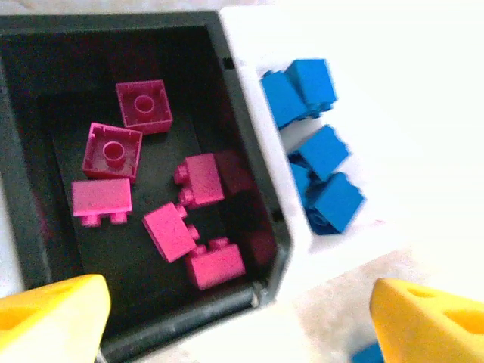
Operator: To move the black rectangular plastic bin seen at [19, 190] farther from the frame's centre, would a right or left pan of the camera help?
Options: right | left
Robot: right
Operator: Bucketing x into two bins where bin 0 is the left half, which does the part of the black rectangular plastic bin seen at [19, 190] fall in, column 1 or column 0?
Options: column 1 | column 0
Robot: column 0
